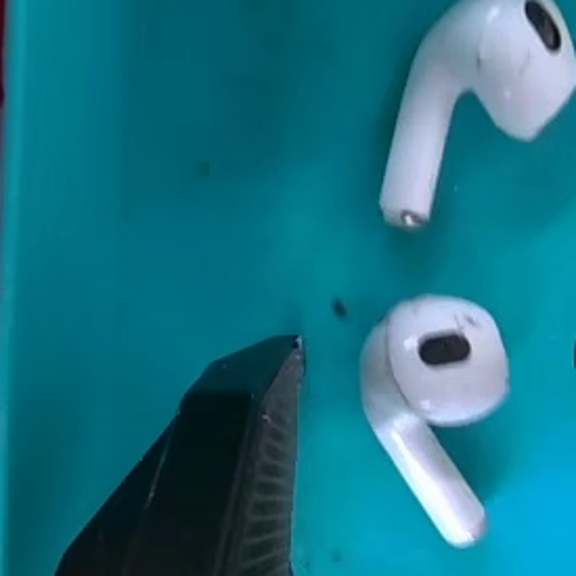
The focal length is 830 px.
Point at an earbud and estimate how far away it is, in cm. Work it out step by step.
Position in the image: (432, 361)
Opposite edges: (434, 296), (434, 524)
Apparent size = 524 - 296 = 228 px
Physical size ≈ 3.3 cm
Distance = focal length * physical size / apparent size = 830 * 3.3 / 228 = 12.0 cm
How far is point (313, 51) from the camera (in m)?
0.121
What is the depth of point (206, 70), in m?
0.120
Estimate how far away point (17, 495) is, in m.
0.083
